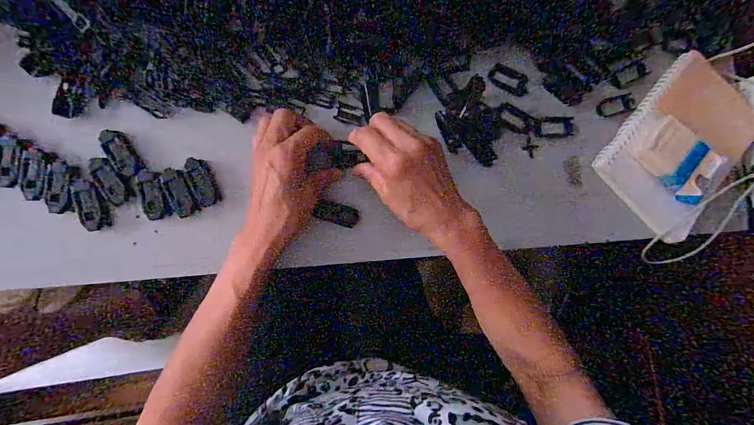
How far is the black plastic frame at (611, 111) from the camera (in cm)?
42.5
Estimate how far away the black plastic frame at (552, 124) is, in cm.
40.4
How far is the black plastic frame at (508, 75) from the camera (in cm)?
40.1
